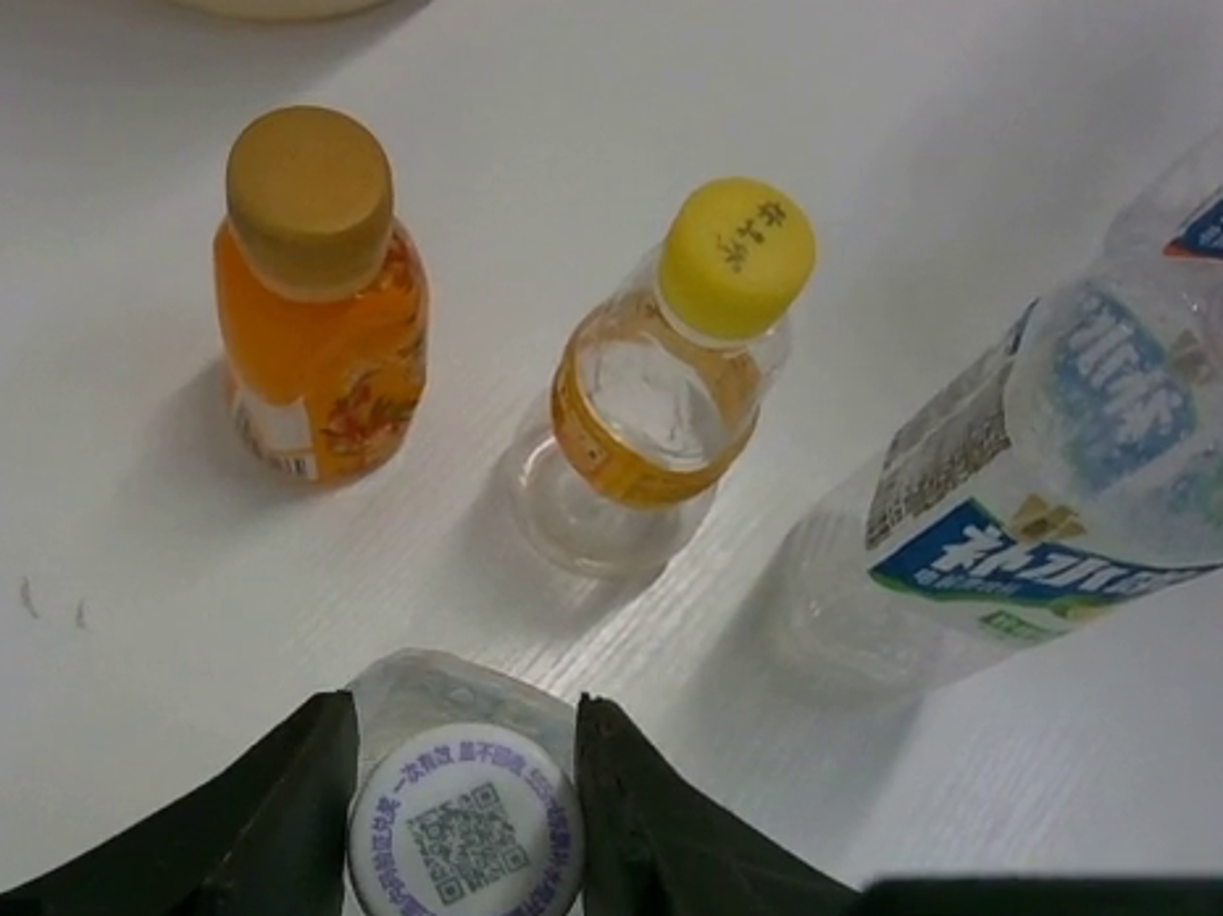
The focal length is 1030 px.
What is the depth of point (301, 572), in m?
0.333
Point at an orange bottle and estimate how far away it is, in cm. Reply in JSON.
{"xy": [322, 296], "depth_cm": 26.0}
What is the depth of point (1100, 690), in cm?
36.4
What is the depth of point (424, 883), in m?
0.122
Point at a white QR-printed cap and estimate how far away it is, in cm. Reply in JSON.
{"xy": [469, 819], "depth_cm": 12.5}
